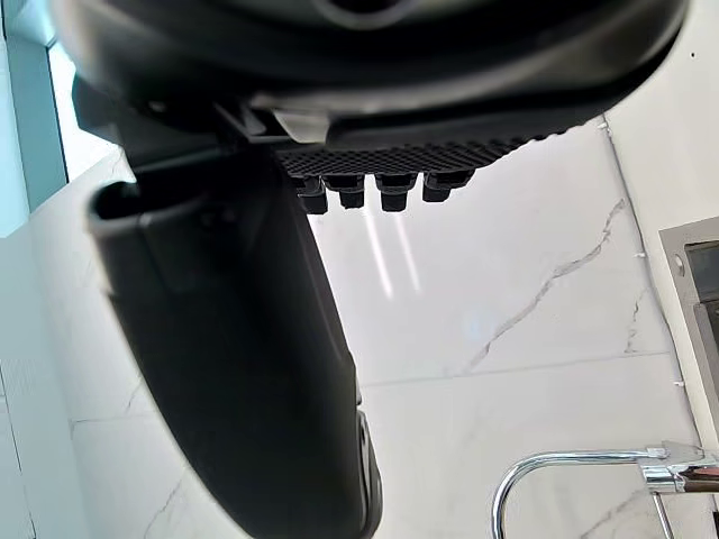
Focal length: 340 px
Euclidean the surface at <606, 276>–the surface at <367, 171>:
61 cm
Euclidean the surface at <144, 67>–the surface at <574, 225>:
66 cm
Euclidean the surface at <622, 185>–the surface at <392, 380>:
54 cm
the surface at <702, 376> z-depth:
43 cm
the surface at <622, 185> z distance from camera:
55 cm
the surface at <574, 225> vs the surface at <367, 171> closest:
The surface at <367, 171>
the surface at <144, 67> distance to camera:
4 cm
